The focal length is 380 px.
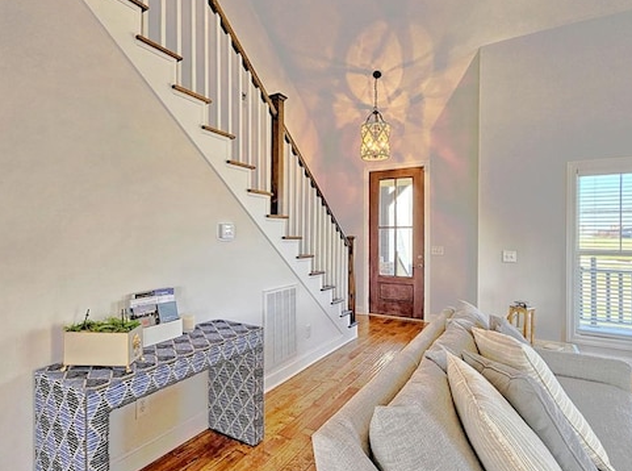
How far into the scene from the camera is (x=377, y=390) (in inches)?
53.1

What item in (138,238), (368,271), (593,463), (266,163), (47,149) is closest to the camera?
(593,463)

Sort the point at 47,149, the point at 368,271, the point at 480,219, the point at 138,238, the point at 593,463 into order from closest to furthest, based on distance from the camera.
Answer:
the point at 593,463 → the point at 47,149 → the point at 138,238 → the point at 480,219 → the point at 368,271

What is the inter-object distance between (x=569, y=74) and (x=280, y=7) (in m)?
3.14

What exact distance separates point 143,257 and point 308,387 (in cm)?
188

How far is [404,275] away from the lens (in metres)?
5.68

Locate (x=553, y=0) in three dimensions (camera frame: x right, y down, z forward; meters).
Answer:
(2.23, -2.22, 3.72)

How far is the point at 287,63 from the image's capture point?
514cm

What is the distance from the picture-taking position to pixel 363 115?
5.55 metres

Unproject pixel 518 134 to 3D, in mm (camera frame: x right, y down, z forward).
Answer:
(2120, -1063, 4138)

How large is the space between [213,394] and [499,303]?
3225 millimetres

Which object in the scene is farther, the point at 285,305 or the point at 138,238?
the point at 285,305

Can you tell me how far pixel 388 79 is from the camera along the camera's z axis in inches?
193

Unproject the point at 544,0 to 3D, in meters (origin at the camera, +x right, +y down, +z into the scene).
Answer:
(2.16, -2.24, 3.74)

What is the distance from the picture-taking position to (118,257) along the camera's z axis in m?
1.93

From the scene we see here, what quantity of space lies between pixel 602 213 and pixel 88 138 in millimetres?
4366

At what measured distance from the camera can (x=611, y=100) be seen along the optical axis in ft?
12.3

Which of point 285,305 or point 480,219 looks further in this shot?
point 480,219

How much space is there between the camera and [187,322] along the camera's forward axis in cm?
222

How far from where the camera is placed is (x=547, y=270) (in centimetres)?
403

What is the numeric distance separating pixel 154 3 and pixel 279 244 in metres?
2.40

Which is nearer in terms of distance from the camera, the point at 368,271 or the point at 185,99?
the point at 185,99

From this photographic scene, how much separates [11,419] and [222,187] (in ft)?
5.47
